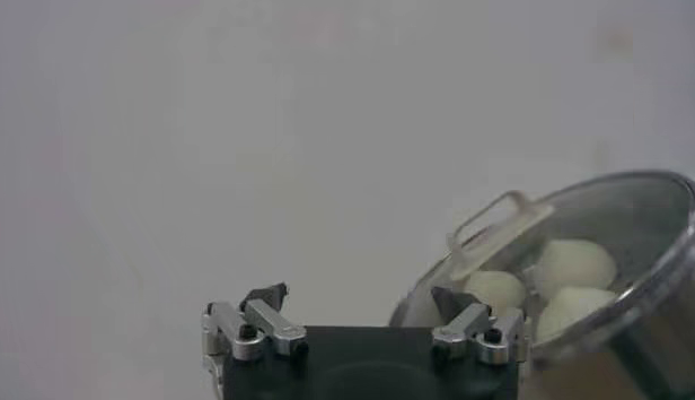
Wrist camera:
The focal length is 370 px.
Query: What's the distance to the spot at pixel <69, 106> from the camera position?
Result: 684 mm
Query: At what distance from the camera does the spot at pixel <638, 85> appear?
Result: 685 mm
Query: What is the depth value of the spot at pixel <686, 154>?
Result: 688 mm
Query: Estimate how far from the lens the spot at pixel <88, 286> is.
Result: 682 mm
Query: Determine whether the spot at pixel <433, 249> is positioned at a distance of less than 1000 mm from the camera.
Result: Yes
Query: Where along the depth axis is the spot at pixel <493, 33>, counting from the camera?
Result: 686 mm
